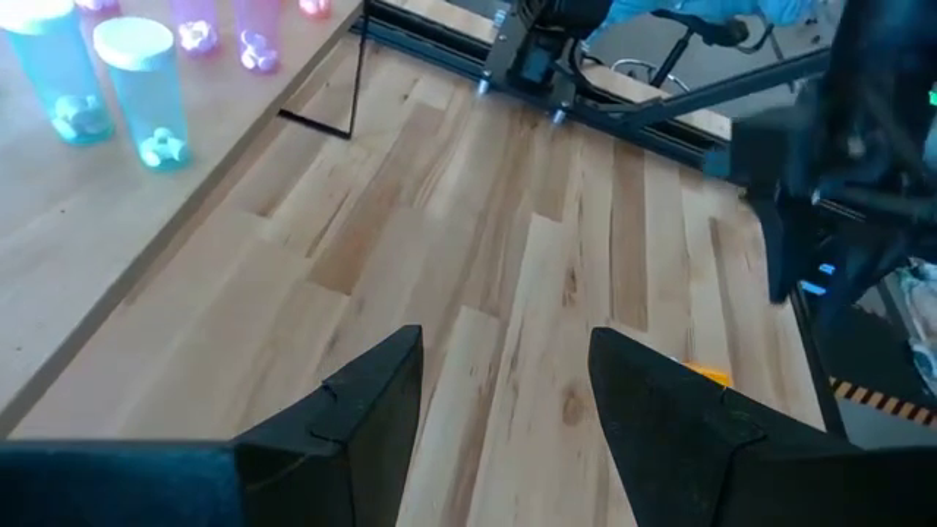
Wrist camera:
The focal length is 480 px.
how far left or right do the fingers have to go to be in line with the white cap located at 132,38
(Unit: millimetres)
Answer: left: 146 mm
In this image, how far are the gripper's fingertips from the pink bottle located at 252,34 in millimetres?
Answer: 263 mm
fingertips to the white cap located at 132,38, forward component along the gripper's pointing direction only in millimetres?
Answer: 110 mm
How far is the white cap located at 132,38 from the tool's pointing line, up or down, in the wrist camera image in millimetres?
Answer: up: 77 mm
